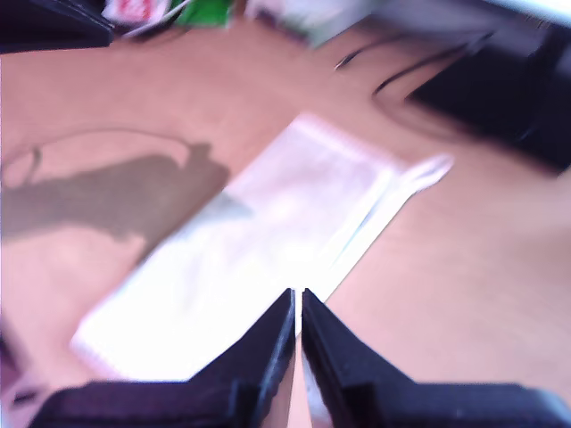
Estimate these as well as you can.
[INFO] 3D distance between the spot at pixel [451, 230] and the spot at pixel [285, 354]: 0.28 m
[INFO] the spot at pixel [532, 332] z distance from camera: 0.28 m
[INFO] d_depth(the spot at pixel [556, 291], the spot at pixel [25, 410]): 0.04 m
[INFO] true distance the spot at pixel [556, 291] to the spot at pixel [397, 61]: 0.34 m
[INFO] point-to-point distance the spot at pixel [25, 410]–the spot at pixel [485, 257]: 0.35 m
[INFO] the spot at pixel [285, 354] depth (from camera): 0.10 m
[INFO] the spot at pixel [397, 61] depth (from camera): 0.52 m
